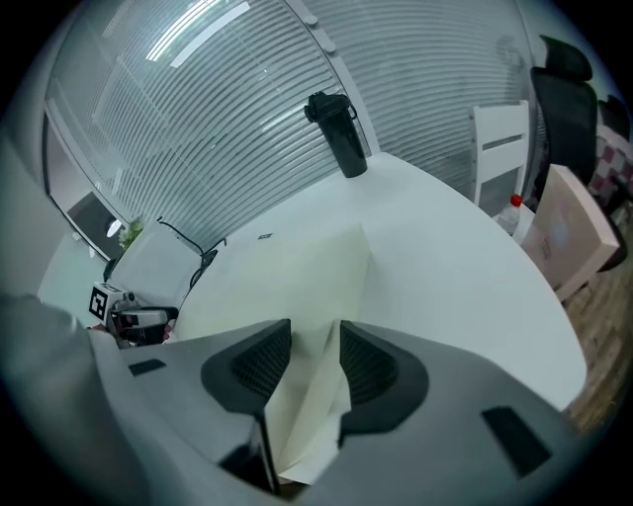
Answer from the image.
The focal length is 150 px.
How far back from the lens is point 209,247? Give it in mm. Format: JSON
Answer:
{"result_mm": 617}
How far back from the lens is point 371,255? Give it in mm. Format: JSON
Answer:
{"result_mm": 195}
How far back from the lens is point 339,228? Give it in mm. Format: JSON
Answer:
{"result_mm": 261}
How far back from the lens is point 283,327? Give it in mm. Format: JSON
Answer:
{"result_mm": 98}
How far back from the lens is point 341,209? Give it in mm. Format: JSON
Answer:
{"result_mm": 297}
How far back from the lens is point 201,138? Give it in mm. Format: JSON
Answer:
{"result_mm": 329}
